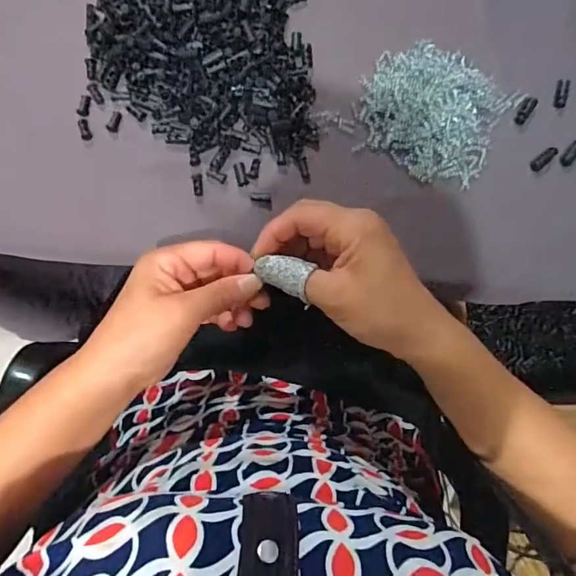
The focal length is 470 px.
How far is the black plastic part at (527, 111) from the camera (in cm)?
40.2
